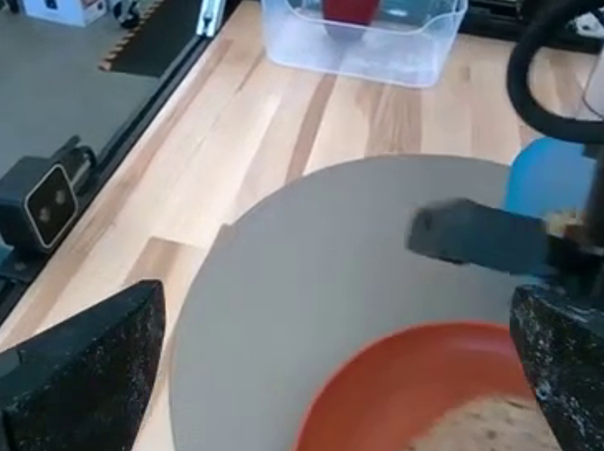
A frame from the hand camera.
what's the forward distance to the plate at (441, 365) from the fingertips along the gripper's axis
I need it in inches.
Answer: 6.0
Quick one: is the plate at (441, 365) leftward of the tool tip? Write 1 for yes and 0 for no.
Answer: 0
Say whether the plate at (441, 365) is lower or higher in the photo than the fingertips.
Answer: lower
